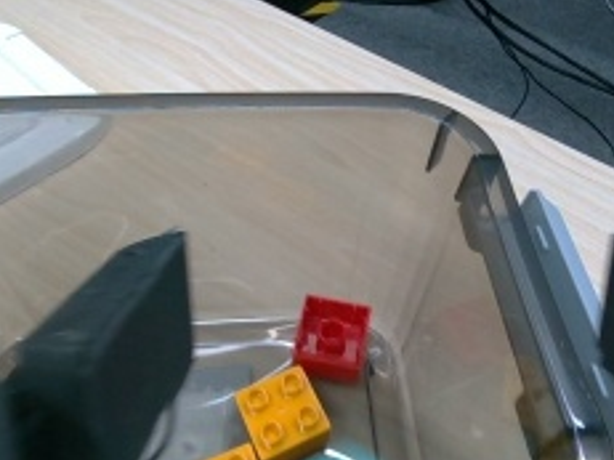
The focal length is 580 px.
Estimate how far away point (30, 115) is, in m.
0.199
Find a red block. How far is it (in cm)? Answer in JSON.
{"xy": [333, 339], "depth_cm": 26.9}
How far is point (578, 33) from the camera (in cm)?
168.5
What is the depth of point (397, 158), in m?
0.222
